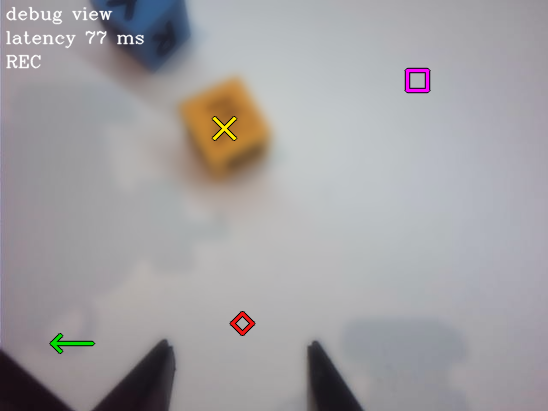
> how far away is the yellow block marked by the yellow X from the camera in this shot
27.5 centimeters
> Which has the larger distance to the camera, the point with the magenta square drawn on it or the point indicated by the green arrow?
the point with the magenta square drawn on it
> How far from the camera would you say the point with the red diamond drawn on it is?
29.4 centimeters
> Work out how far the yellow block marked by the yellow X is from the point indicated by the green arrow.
19.8 centimeters
